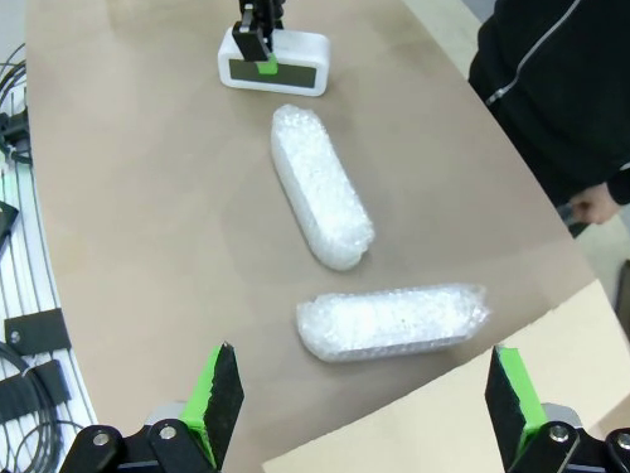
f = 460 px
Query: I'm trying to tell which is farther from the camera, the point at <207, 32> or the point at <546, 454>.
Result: point at <207, 32>
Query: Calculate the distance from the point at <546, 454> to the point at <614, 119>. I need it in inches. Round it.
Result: 22
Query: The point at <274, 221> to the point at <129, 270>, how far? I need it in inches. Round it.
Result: 7
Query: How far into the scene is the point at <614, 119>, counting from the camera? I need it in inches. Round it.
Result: 19
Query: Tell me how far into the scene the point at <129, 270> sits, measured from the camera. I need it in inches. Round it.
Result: 19
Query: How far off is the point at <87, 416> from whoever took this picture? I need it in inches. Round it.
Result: 21
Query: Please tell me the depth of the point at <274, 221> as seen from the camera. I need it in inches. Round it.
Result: 20
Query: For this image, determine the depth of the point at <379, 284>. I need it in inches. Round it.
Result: 19
